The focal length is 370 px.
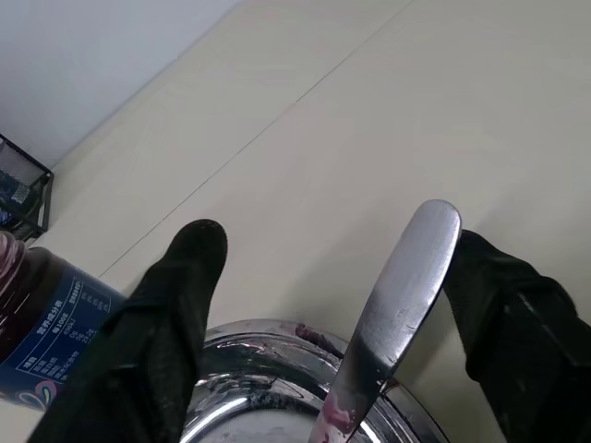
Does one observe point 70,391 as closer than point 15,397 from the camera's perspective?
Yes

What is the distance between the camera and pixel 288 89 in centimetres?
27.7

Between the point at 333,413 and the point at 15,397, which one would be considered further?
the point at 15,397

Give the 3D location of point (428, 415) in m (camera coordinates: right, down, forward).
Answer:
(0.031, 0.044, 0.081)

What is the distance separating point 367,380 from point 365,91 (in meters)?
0.183

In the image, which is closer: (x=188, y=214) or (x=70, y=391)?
(x=70, y=391)

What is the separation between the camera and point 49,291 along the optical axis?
5.53 inches

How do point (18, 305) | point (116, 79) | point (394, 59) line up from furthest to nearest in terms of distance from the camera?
point (116, 79), point (394, 59), point (18, 305)

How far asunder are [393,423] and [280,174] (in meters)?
0.151

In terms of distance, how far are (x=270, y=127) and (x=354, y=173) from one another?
99 millimetres

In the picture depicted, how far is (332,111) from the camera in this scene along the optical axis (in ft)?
0.732

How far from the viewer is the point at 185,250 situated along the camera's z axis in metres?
0.091

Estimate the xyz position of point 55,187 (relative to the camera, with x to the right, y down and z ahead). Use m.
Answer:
(-0.301, -0.043, 0.463)

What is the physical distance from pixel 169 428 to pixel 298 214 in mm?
120

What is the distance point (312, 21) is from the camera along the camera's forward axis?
340 mm

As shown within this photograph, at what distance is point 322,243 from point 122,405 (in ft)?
0.351

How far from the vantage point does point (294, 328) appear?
0.114 metres

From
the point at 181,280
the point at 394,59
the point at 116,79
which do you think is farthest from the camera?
the point at 116,79

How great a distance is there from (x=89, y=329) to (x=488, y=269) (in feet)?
0.493

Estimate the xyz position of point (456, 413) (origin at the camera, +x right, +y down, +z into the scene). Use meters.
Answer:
(0.040, 0.046, 0.087)

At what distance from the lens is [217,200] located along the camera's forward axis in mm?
233

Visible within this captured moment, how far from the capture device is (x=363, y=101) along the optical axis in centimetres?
21.3

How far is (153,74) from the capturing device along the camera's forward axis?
55.2 centimetres
